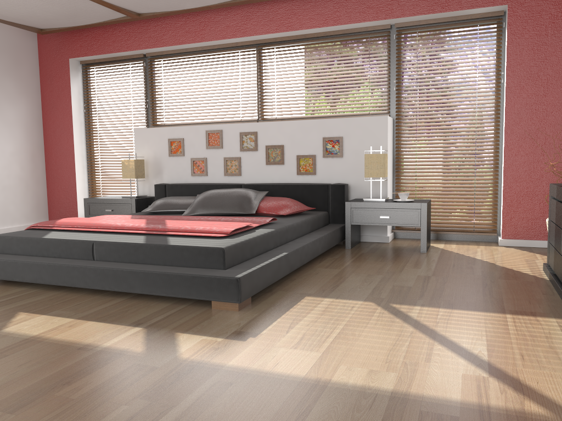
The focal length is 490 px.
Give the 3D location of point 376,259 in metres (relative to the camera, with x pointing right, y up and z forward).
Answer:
(0.76, -0.39, 3.86)

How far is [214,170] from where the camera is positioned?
5.28 m

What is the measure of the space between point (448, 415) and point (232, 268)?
1515 mm

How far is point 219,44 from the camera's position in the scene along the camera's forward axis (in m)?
5.39

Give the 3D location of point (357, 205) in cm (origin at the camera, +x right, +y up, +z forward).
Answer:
(67, 4, 429)

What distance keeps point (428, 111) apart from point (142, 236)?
119 inches

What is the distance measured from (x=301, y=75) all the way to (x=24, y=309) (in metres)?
3.53

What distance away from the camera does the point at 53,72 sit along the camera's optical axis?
6.10 m

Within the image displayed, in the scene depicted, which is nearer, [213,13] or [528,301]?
[528,301]

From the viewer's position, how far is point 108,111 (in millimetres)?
6140

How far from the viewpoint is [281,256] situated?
308 cm

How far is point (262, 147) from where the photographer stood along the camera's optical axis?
5045 millimetres

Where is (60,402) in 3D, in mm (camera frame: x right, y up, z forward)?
(-726, -632, 1603)

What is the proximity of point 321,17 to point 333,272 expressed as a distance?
2714mm

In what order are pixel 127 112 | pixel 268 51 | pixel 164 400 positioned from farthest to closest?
pixel 127 112 → pixel 268 51 → pixel 164 400

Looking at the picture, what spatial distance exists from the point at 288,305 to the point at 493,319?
1030 mm

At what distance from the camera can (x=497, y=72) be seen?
14.5 ft

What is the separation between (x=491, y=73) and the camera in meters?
4.50

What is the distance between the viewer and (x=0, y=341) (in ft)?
7.14

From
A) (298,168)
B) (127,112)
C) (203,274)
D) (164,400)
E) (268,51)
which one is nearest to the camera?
(164,400)

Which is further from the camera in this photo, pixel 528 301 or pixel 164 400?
pixel 528 301

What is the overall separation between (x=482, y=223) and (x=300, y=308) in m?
2.73

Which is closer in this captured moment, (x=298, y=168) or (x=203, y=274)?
(x=203, y=274)
